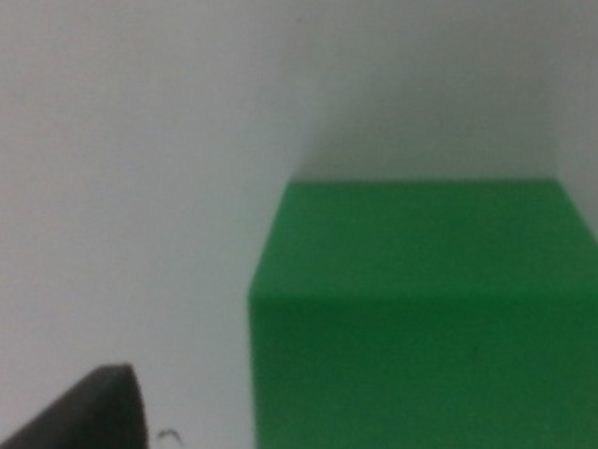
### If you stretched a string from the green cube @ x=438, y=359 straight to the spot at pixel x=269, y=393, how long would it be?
My estimate is 23 mm.

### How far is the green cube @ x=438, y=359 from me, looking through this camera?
That's 115 mm.

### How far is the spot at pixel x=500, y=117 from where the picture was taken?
It's roughly 157 mm from the lens.

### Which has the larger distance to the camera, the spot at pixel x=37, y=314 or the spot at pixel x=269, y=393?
The farther one is the spot at pixel x=37, y=314.

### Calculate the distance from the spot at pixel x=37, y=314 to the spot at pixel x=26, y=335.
5 mm

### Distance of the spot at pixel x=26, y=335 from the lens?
Approximately 176 mm.

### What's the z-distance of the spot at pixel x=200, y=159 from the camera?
Maybe 164 mm.

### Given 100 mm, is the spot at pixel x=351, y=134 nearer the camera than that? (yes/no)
No.

